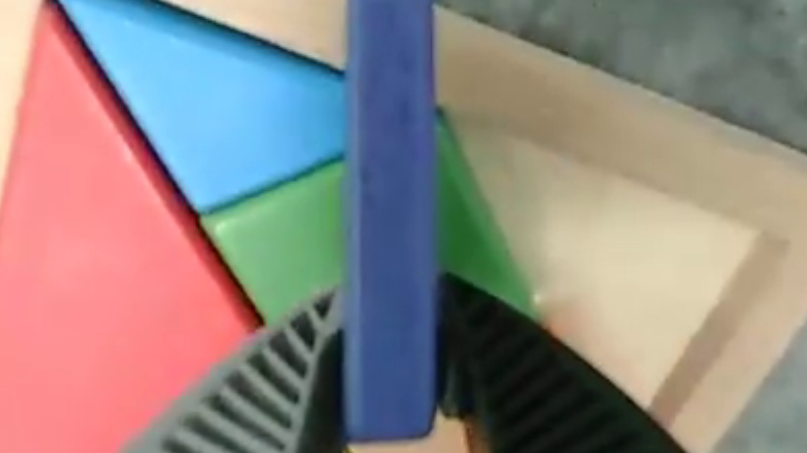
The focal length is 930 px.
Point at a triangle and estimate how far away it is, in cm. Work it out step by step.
Location: (237, 114)
Edge pixels: (160, 159), (213, 23)
Size in the image = sqrt((213 - 160)^2 + (159 - 23)^2) = 146 px
True size: about 2.0 cm
Distance from the camera = focal length * true size / size in the image = 930 * 2.0 / 146 = 12.7 cm
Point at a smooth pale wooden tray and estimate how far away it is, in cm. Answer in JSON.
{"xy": [676, 239], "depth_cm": 13.9}
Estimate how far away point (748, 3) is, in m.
0.12
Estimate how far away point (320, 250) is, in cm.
12.9
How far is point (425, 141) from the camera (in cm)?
10.0
